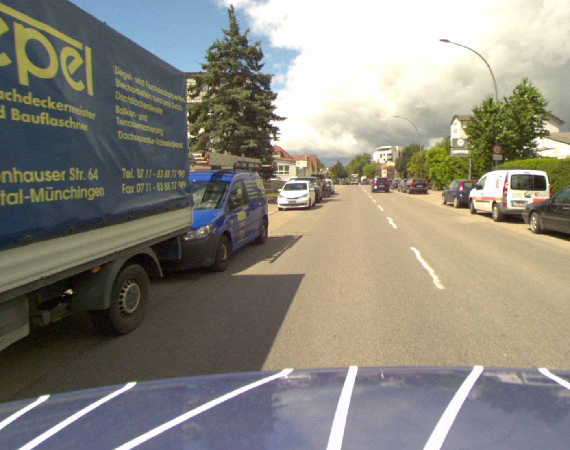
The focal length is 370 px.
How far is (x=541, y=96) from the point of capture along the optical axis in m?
18.0

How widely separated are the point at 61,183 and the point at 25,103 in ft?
1.98

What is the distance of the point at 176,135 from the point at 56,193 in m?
2.17

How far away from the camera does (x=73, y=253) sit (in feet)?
11.1

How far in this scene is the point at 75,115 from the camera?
332cm

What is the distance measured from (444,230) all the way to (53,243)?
32.7 feet

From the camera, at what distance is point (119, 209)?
12.9 feet

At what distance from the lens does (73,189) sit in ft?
10.8

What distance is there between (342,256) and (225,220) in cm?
257

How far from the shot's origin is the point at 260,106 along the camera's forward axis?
2259 cm

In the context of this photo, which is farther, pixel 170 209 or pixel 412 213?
pixel 412 213

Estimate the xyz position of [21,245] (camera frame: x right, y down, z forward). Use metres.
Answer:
(-1.67, 0.11, 2.85)

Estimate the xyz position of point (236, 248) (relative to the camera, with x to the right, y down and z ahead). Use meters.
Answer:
(-0.82, 0.42, 7.47)

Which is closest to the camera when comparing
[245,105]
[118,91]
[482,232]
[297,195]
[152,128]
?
[118,91]

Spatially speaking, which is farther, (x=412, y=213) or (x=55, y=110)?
(x=412, y=213)

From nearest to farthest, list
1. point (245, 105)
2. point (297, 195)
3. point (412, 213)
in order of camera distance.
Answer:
point (412, 213) → point (297, 195) → point (245, 105)

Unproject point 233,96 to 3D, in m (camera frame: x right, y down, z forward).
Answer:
(-2.70, -7.45, 21.57)

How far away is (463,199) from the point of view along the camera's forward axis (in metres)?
16.6

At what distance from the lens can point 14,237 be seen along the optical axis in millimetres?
2796

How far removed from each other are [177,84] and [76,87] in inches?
72.9

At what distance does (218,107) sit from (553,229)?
61.9ft

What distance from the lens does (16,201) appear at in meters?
2.81

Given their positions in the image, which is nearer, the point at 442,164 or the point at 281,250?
the point at 281,250
